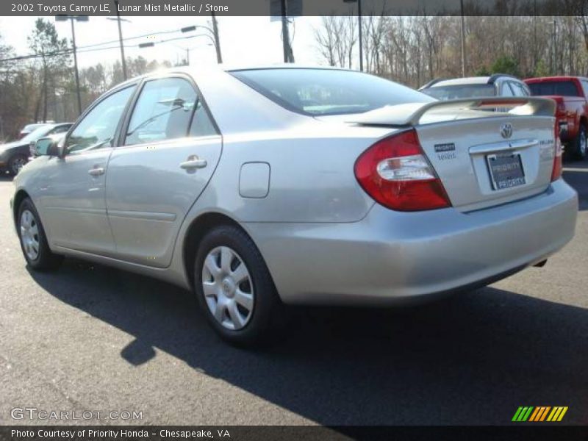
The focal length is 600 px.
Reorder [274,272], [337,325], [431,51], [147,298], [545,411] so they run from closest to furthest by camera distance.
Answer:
[545,411] < [274,272] < [337,325] < [147,298] < [431,51]

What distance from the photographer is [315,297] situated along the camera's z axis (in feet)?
9.62

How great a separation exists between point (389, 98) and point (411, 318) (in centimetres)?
136

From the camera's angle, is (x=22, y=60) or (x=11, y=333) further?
(x=22, y=60)

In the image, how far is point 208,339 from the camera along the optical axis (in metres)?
3.61

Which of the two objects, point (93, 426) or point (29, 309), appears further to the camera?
point (29, 309)

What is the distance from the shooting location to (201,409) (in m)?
2.75

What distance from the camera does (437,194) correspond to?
2.73 metres

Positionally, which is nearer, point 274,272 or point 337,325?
point 274,272

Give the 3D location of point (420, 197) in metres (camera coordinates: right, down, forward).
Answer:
(0.57, -0.10, 2.69)

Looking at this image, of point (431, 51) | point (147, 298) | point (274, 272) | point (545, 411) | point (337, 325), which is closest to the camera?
point (545, 411)

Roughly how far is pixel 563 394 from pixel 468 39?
45303 millimetres

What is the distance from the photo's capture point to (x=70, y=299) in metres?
4.54

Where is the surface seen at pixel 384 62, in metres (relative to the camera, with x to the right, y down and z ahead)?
(6.80, -11.97, 45.50)

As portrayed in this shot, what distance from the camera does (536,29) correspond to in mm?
43719

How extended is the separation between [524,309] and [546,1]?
130 feet

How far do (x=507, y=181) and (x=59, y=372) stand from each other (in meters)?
2.54

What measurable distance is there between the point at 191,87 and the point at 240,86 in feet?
1.36

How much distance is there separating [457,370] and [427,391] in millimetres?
282

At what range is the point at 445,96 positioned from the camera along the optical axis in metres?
9.89

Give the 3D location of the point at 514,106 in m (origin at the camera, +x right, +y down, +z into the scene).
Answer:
(1.33, -0.69, 3.61)

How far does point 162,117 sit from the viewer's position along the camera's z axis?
3.90m

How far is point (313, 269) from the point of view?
286 cm
